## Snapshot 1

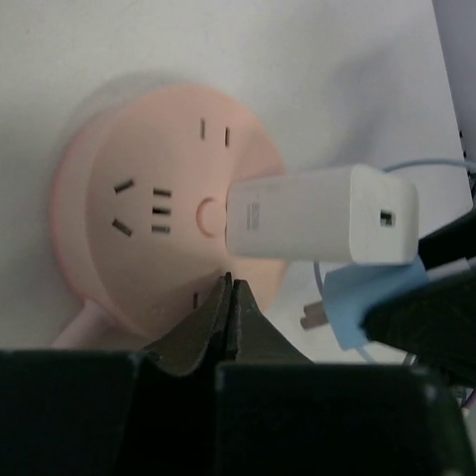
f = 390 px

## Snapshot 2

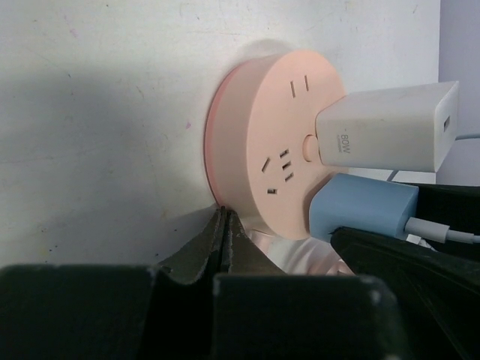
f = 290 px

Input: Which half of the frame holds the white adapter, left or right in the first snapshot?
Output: right
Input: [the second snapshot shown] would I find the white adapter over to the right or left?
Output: right
